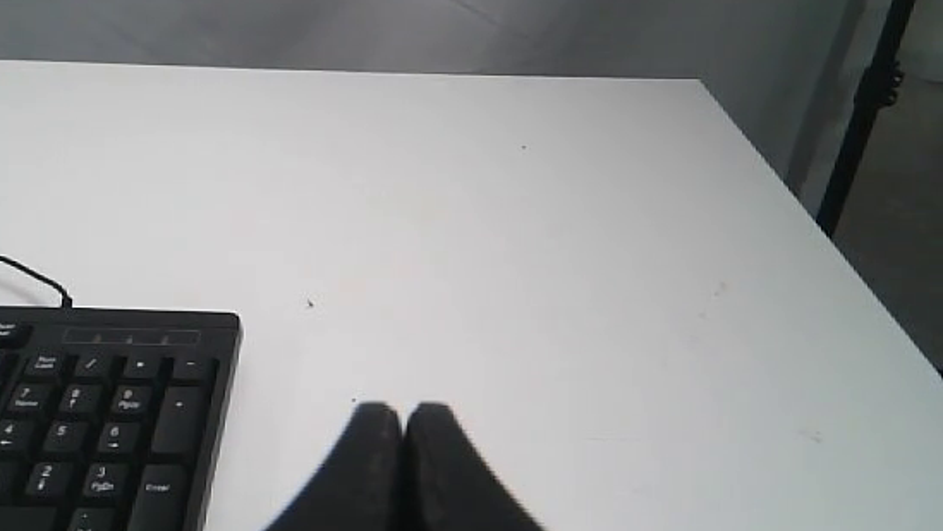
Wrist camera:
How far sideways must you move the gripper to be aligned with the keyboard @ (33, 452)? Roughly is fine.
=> left by 13 cm
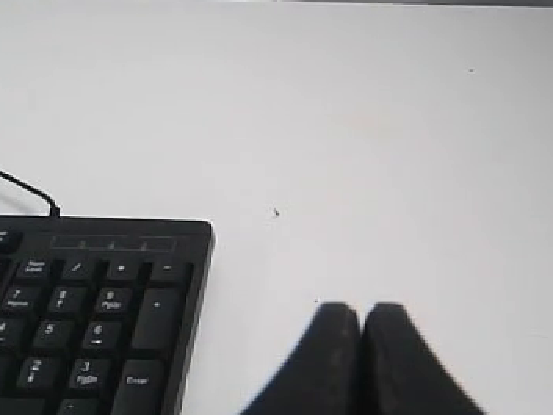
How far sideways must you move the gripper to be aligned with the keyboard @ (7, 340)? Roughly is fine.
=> left by 14 cm
